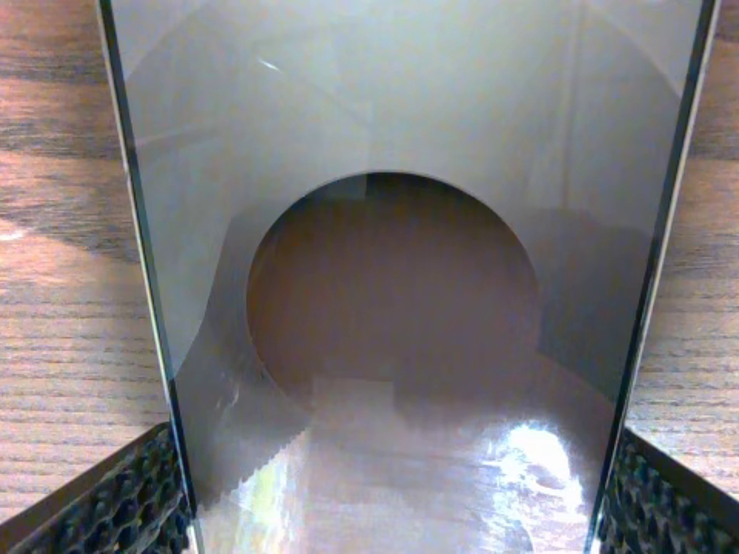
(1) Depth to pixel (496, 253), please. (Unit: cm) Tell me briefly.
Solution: 7.7 cm, roughly.
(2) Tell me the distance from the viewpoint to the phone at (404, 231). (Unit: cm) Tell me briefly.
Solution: Around 7.7 cm.
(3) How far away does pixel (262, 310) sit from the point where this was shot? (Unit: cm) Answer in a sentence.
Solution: It's roughly 8.4 cm from the lens.
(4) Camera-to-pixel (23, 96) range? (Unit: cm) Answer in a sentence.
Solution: Its depth is about 7.9 cm.
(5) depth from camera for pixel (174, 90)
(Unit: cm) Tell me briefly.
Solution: About 7.2 cm from the camera.
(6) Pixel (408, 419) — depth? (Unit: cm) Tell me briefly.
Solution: 8.9 cm, roughly.
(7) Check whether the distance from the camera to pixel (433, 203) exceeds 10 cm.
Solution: Nope
